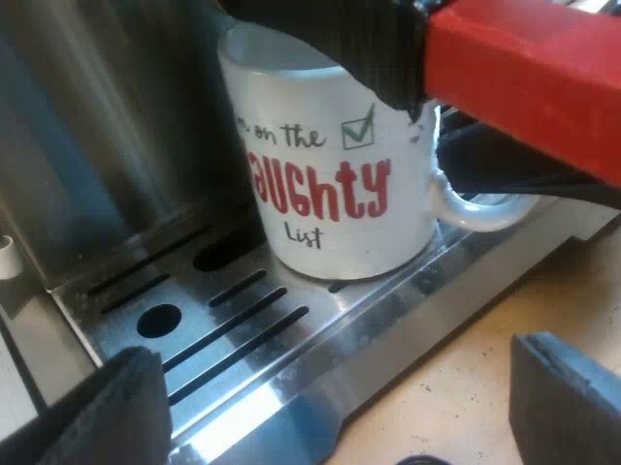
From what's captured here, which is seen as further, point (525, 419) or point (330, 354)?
point (330, 354)

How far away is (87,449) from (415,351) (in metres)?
0.182

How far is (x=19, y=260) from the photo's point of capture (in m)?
0.255

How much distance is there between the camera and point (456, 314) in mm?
259

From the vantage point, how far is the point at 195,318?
0.793ft

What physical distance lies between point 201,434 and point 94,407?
118mm

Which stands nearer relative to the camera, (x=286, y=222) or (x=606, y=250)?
(x=286, y=222)

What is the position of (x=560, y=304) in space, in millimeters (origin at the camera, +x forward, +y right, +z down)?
(289, 118, 28)

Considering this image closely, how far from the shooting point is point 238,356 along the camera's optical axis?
0.224m

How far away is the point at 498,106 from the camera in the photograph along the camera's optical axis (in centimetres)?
10.0

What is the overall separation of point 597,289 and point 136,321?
8.59 inches

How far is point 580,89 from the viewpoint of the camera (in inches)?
3.38

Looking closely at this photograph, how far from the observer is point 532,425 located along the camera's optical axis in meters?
0.109

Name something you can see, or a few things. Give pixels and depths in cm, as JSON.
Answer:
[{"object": "white mug", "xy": [330, 184], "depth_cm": 20.6}, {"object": "tan tabletop", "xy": [466, 372], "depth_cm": 26.7}]

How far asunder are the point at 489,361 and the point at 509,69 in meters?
0.199

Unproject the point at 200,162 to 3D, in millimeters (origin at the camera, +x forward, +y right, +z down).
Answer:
(288, -58, -42)

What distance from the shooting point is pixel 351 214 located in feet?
0.710

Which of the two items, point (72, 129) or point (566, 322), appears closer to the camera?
point (72, 129)
